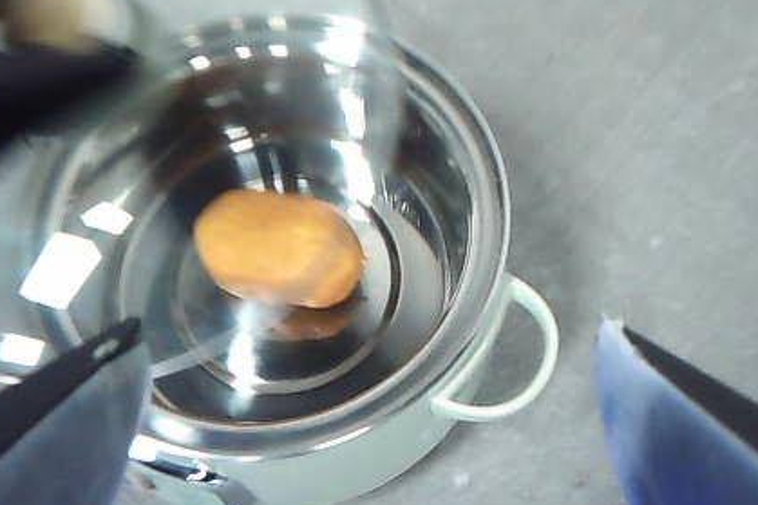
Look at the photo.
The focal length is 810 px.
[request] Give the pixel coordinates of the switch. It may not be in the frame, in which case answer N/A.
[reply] N/A
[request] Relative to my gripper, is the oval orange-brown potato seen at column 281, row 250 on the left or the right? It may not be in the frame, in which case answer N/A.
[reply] Left for the oval orange-brown potato seen at column 281, row 250.
